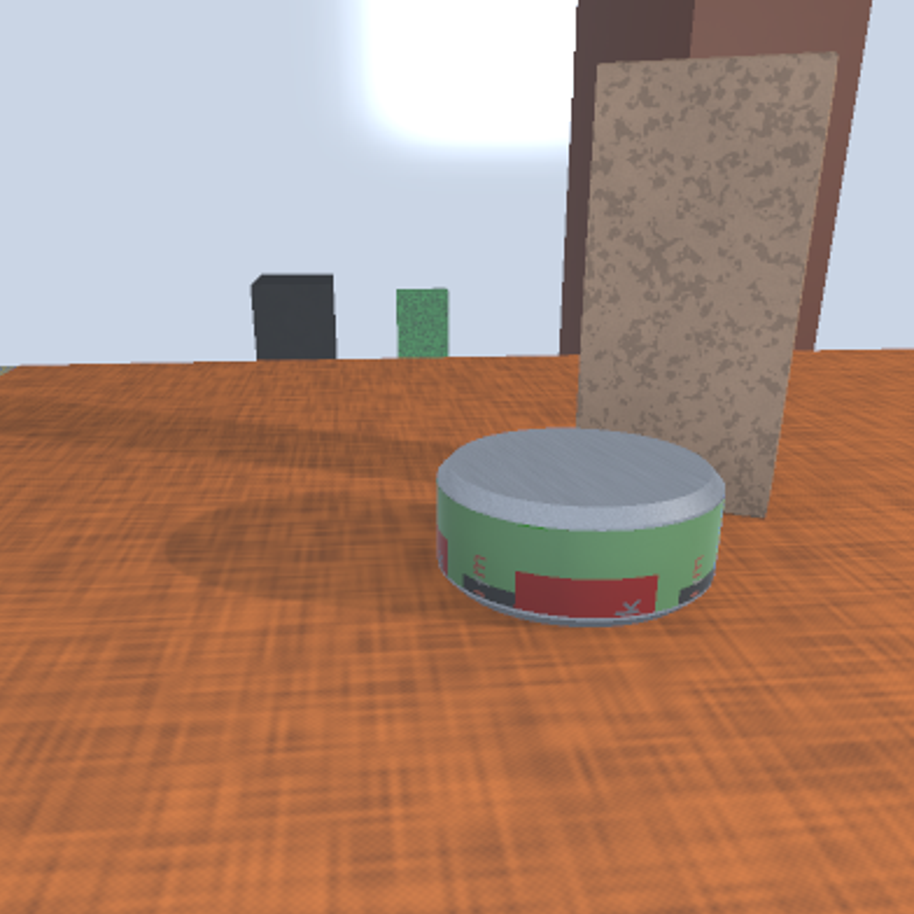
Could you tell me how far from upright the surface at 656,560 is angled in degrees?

About 0 degrees.

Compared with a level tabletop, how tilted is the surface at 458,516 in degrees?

About 90 degrees.

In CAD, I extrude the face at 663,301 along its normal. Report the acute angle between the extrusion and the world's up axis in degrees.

About 90 degrees.

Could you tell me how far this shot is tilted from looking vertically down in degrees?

About 73 degrees.

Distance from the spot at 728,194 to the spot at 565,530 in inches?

About 5.4 in.

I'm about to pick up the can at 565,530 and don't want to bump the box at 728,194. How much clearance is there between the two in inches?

About 1.0 in.

